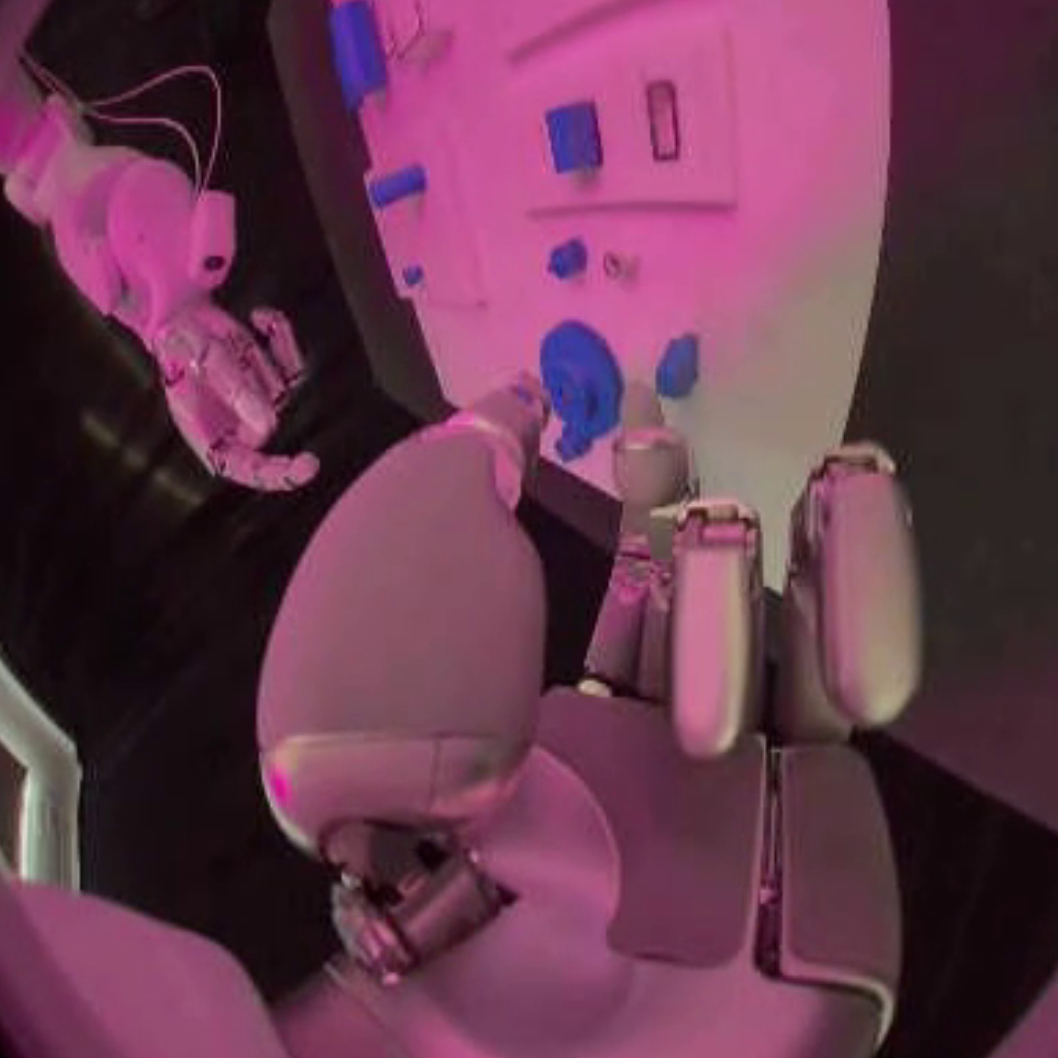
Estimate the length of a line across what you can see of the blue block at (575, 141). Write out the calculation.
Real size: about 2.3 cm
Edges: (570, 107), (579, 169)
Size in the image = sqrt((579 - 570)^2 + (169 - 107)^2) = 63 px
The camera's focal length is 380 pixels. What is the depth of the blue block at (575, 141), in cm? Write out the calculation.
Distance from the camera = focal length * real size / size in the image = 380 * 2.3 / 63 = 13.9 cm
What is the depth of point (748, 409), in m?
0.176
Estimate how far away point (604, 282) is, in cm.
19.1
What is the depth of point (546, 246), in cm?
20.1
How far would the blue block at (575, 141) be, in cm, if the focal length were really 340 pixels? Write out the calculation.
Distance from the camera = focal length * real size / size in the image = 340 * 2.3 / 63 = 12.4 cm
